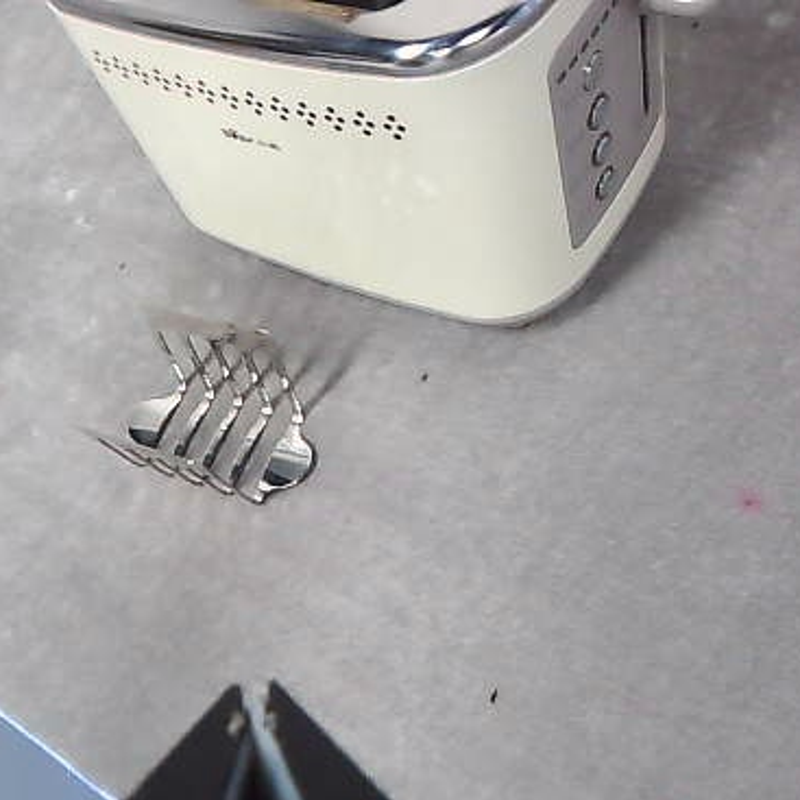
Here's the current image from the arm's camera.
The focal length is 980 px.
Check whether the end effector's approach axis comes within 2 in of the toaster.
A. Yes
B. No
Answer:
B
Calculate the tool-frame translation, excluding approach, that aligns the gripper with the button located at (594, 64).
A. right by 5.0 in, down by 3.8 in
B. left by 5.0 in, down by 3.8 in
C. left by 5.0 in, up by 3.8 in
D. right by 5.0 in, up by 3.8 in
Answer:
D
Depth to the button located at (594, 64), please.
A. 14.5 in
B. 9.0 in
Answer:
A
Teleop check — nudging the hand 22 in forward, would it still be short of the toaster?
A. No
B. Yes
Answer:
A
